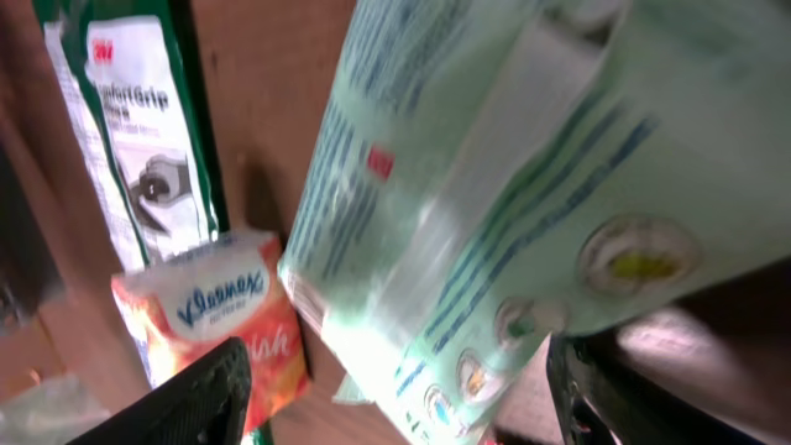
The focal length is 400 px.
left or right of the jaws: the packet @ <207, 297>
Answer: left
how far is the green pack @ <121, 45> off the gripper centerline, left or right? (in inches)
Answer: left 4.1 inches
in the cam frame, jaws up or down toward the green pack @ <121, 45>
Answer: up
how far do I still have to push forward to be even with the green pack @ <121, 45>
(in inches)
Answer: around 3.8 inches
